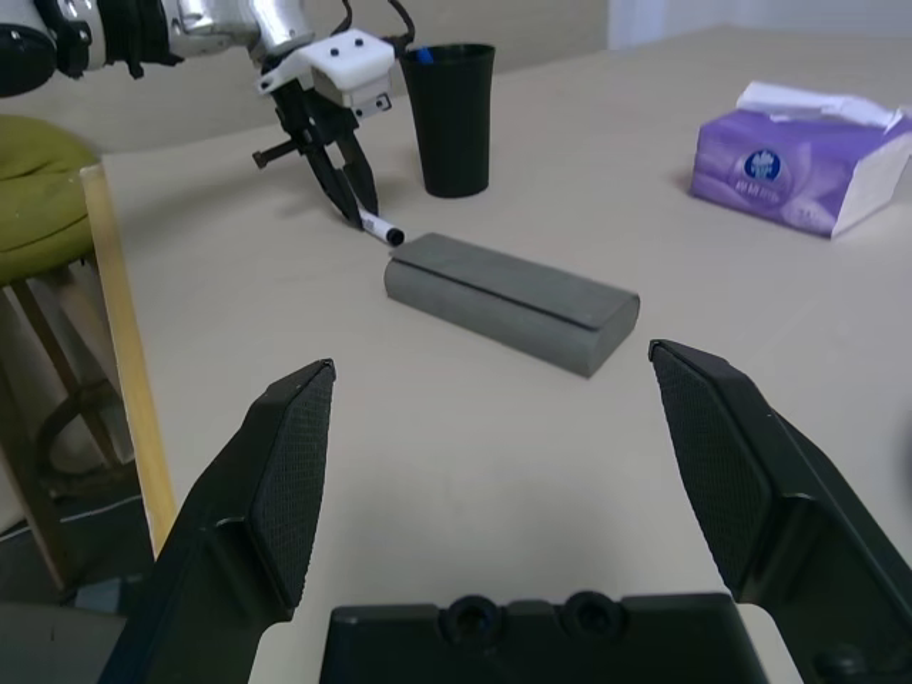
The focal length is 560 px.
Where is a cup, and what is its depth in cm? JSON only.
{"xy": [452, 116], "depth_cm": 47.1}
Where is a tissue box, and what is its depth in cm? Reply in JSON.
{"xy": [798, 156], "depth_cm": 39.4}
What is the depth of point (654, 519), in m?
0.233
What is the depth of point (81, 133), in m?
0.923
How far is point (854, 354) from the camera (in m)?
0.305
